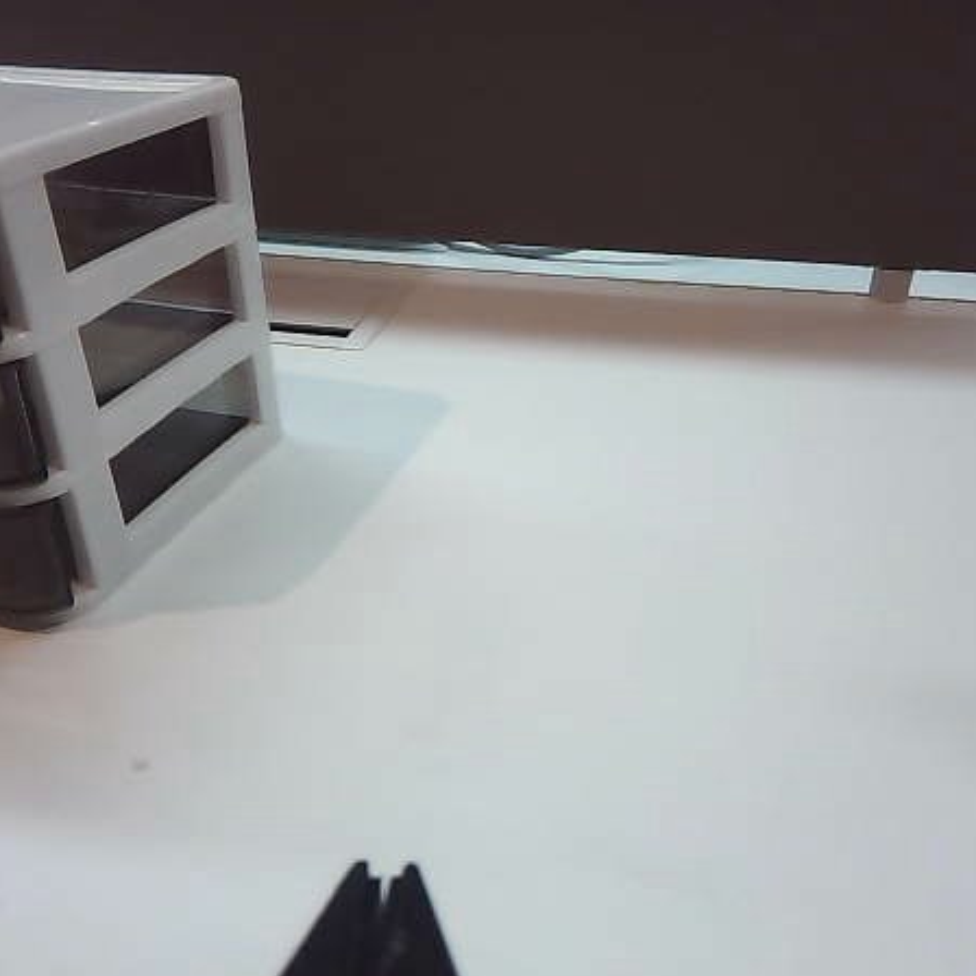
The approach depth from the fingertips to the drawer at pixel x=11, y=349 is about 0.223 metres.
Horizontally, the drawer is offset from the gripper to the left.
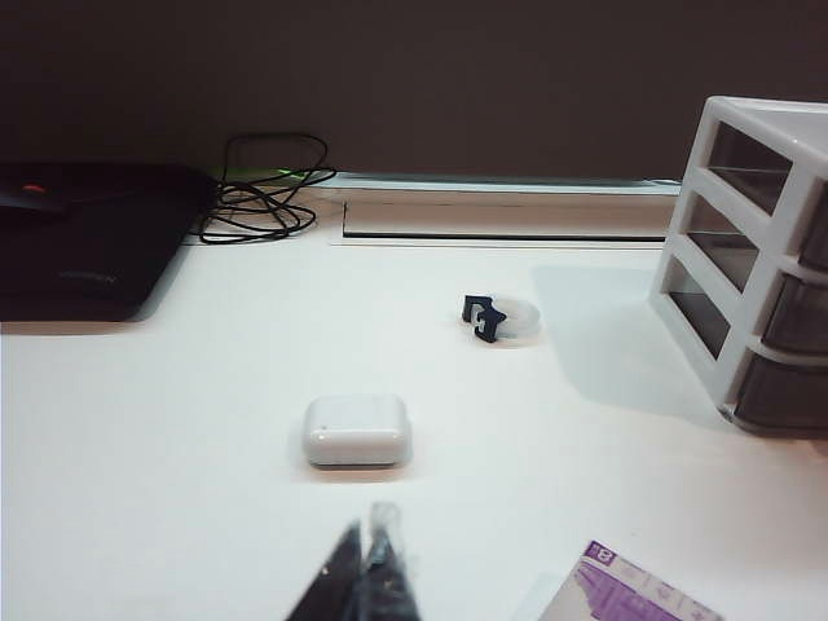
The approach depth from the fingertips to the small white rounded case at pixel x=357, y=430 is about 0.172 metres.
Horizontally, the small white rounded case is offset from the gripper to the left.
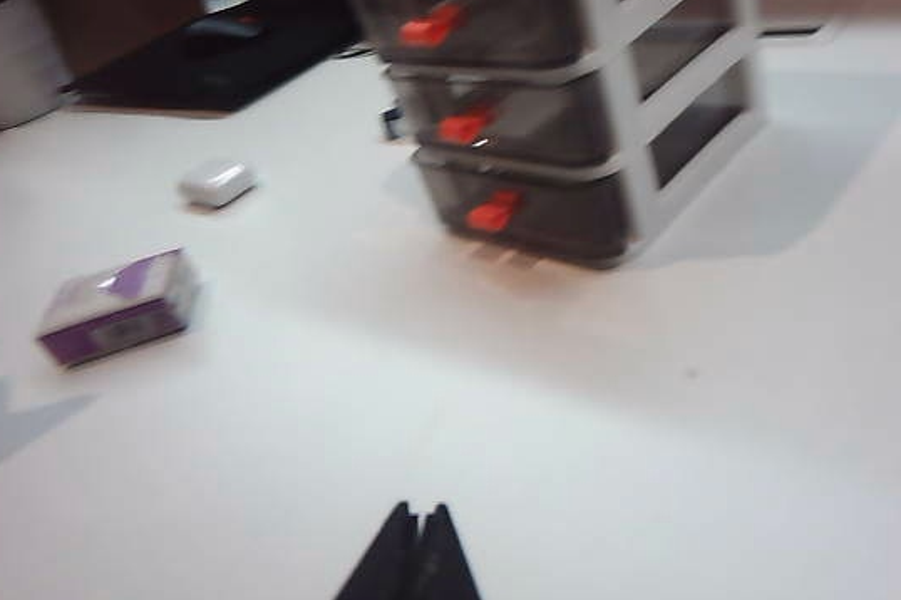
The approach depth from the fingertips to the pack is about 0.268 metres.
Horizontally, the drawer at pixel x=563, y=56 is offset from the gripper to the right.
